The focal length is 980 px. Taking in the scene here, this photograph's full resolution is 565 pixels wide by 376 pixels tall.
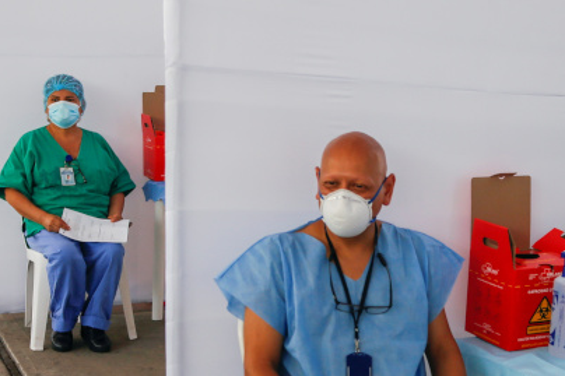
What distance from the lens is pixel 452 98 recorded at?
247 cm

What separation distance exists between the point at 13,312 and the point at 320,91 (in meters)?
3.20

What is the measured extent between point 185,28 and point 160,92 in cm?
271

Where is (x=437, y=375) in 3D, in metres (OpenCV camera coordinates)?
(0.36, 0.43, 2.21)

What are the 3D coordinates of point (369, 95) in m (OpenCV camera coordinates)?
(0.21, -0.22, 2.38)

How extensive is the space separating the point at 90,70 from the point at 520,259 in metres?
3.07

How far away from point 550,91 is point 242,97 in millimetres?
869

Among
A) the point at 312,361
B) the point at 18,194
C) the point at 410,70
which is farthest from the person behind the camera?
the point at 18,194

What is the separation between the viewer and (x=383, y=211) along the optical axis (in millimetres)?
2450

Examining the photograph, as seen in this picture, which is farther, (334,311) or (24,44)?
(24,44)

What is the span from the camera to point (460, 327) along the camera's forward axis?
259 centimetres

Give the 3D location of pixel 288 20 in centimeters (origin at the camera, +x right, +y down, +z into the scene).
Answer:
(2, -38, 228)

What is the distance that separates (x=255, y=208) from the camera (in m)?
2.32

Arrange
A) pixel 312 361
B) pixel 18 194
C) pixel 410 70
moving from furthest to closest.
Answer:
pixel 18 194, pixel 410 70, pixel 312 361

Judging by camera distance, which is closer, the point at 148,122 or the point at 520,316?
the point at 520,316

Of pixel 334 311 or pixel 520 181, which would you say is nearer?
pixel 334 311

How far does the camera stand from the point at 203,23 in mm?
2207

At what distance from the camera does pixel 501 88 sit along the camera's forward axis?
253 centimetres

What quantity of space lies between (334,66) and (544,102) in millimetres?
630

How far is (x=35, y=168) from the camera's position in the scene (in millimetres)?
4456

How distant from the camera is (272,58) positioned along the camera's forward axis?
7.45 feet

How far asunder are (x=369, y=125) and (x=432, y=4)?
1.10 ft

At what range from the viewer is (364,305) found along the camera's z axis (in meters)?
2.09
